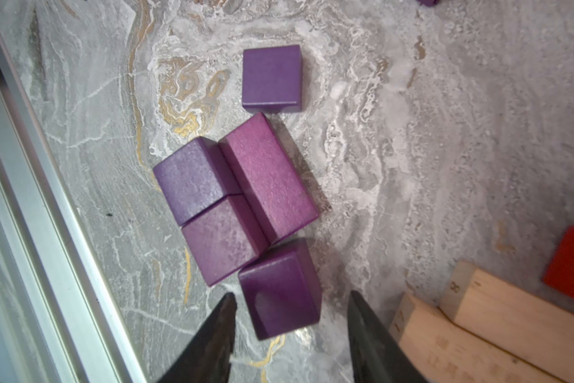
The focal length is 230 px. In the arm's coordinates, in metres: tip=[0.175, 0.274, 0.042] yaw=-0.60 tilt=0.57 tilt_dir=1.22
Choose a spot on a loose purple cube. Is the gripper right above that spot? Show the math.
Loose purple cube: at (279, 289)
Spot straight below the gripper: (290, 302)
Offset right in the image ≈ -0.005 m
Offset up in the image ≈ 0.005 m
Image right, in the arm's axes = (cos(yaw), sin(yaw)) = (cos(-0.60), sin(-0.60)) = (0.825, -0.565)
Image up, in the arm's axes = (-sin(yaw), cos(yaw)) = (0.565, 0.825)
Move = offset right · image right + offset up · image up = -0.005 · (0.825, -0.565) + 0.005 · (0.565, 0.825) = (-0.001, 0.007) m
Goal = tip + move = (0.175, 0.274) + (-0.001, 0.007) = (0.174, 0.281) m
Length of the move = √((-0.001)² + 0.007²) = 0.007 m
Lined up (within 0.02 m)? 0.007 < 0.02, so yes
